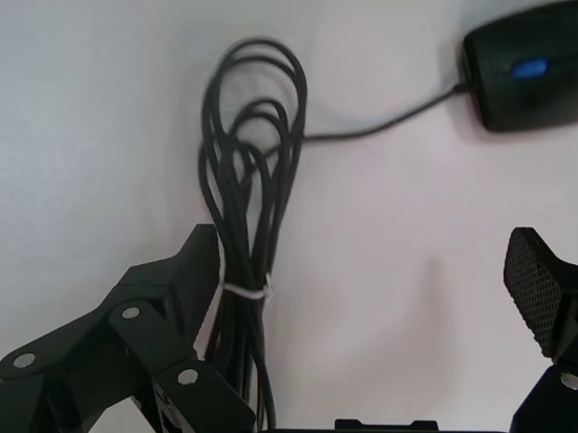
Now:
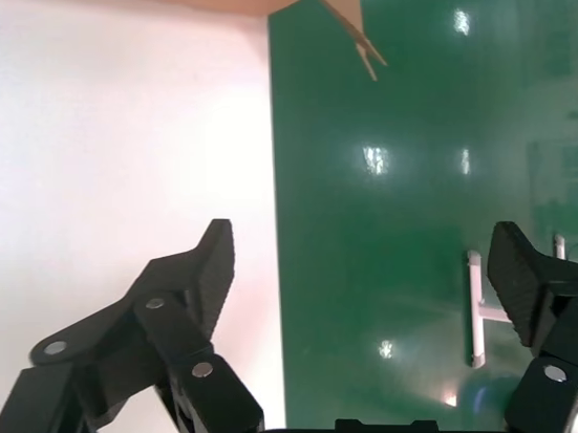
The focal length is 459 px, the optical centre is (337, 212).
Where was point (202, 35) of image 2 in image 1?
out of view
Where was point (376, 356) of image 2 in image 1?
out of view
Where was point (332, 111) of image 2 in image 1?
hidden
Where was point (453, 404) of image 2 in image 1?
out of view
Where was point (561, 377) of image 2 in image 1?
on the gripper
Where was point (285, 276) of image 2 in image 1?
hidden
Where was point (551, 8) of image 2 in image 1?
out of view
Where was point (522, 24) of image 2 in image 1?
out of view
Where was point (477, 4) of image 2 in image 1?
out of view
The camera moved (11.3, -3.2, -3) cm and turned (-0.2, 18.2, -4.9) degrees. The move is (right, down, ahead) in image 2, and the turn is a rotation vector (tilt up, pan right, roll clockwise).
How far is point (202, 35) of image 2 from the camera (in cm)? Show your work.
In image 1: out of view, so can't triangulate
Depth ~ 28.1 cm
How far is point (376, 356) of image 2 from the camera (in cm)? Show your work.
In image 1: out of view, so can't triangulate
Depth ~ 123.7 cm
